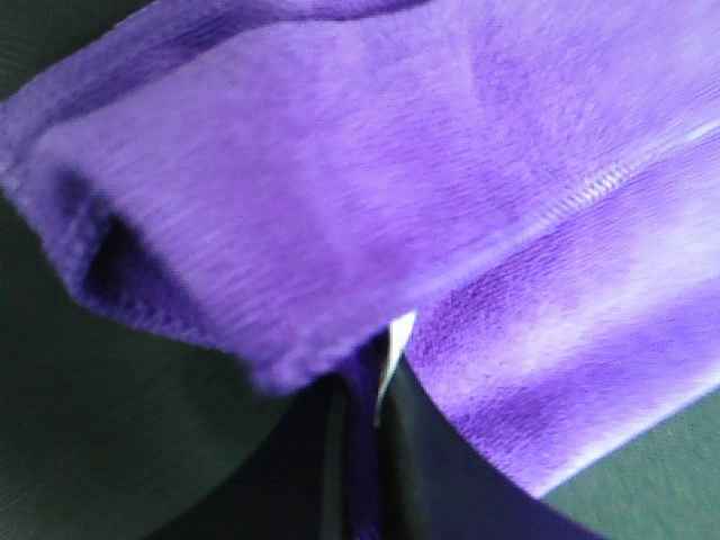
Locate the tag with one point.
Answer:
(393, 343)

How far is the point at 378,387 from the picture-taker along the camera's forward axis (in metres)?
0.100

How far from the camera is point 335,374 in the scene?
10.4cm

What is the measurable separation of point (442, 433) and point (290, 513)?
0.029 meters

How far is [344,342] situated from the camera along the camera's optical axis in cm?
11.1

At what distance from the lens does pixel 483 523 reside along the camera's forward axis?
6.1 cm

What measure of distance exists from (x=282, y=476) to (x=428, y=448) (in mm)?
21

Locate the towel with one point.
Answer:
(371,191)

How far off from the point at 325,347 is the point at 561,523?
58mm

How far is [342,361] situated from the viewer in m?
0.108

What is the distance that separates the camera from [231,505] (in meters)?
0.065

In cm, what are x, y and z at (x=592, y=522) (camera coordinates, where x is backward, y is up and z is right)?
(-21.3, -10.5, 8.9)

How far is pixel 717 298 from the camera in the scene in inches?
7.11

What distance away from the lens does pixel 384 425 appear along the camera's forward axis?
3.63 inches

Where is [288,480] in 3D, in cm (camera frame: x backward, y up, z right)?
(-7.1, -3.0, -0.9)
